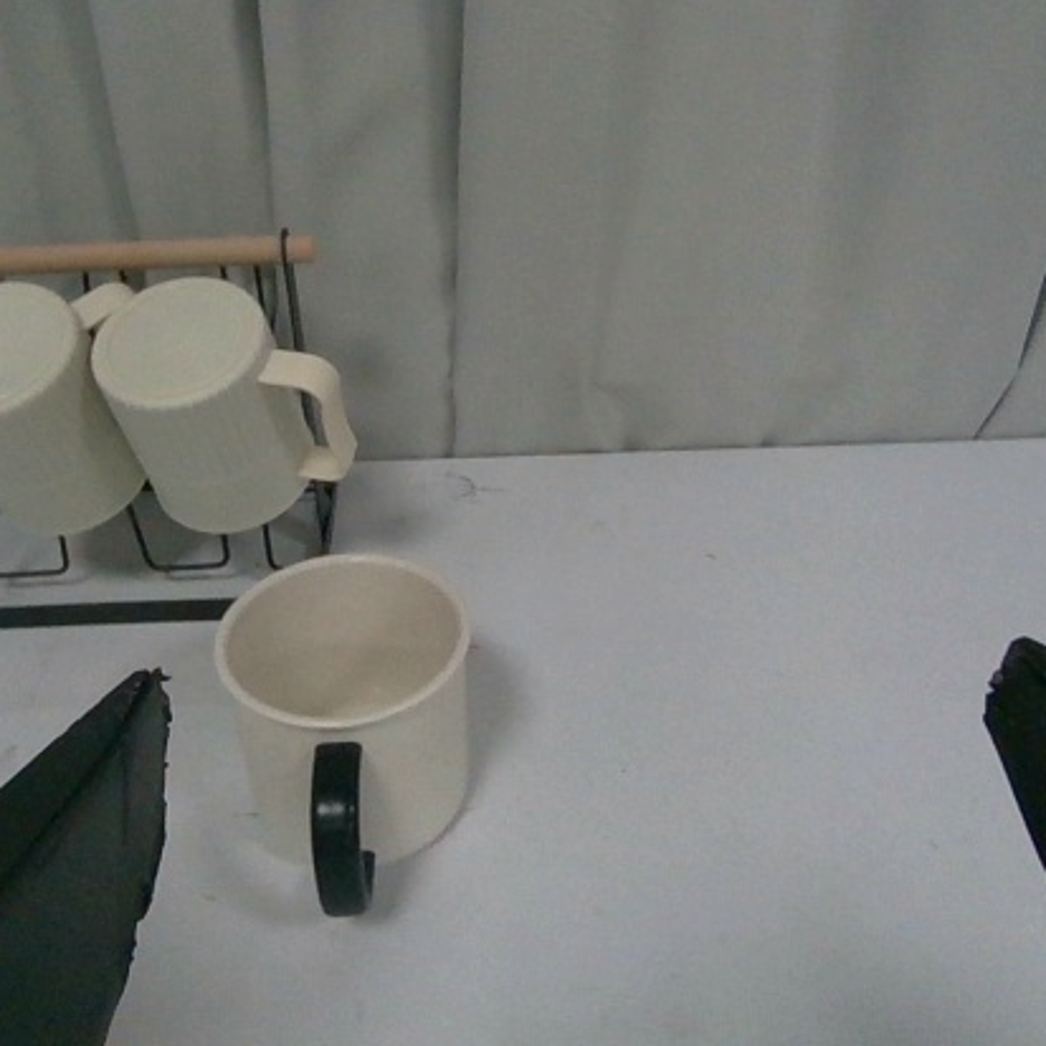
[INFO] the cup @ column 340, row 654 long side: 12.0cm
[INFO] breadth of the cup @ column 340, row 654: 8.0cm
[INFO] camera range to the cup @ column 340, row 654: 43.6cm
